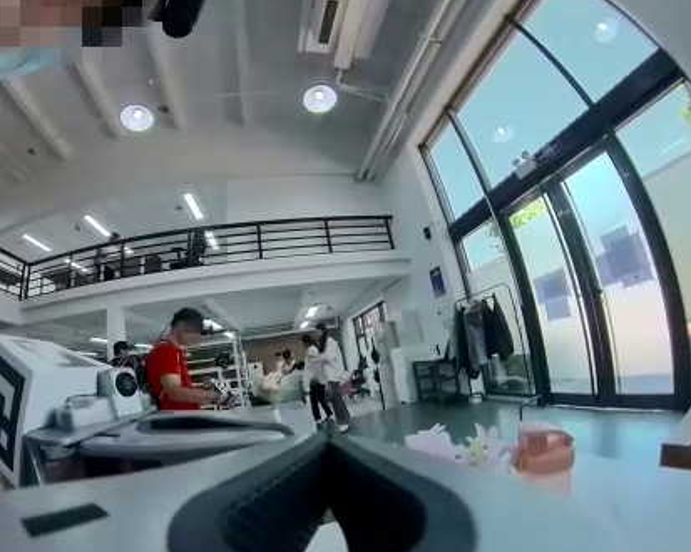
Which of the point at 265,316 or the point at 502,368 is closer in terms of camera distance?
the point at 502,368

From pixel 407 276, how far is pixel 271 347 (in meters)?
3.293

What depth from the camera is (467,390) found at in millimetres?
3228

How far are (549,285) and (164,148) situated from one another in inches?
241.00

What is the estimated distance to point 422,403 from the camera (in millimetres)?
3686

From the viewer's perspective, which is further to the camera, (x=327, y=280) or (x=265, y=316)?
(x=265, y=316)

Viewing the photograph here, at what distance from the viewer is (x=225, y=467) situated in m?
0.063

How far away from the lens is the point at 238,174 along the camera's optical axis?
4356 millimetres

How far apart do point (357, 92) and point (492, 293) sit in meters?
3.679

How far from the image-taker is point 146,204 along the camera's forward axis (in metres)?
3.954

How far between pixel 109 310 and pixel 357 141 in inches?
217.15

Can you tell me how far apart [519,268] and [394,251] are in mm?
2242

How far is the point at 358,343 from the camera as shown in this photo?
551.6 centimetres

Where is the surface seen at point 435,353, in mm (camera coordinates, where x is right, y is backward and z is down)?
(1497, -3885, 1247)

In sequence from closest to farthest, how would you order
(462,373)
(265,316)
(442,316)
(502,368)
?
(502,368) → (462,373) → (442,316) → (265,316)

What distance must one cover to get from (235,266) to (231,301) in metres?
0.964

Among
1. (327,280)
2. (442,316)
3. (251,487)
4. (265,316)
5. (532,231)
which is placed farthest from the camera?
(265,316)

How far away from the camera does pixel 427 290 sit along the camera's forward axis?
411.0cm

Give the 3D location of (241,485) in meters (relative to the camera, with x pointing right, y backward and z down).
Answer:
(-0.030, -0.054, 0.060)

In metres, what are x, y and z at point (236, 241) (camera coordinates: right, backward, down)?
(-1.875, -4.199, -0.630)

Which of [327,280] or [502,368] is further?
[327,280]

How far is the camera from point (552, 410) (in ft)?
6.593

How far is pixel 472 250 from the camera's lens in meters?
3.556
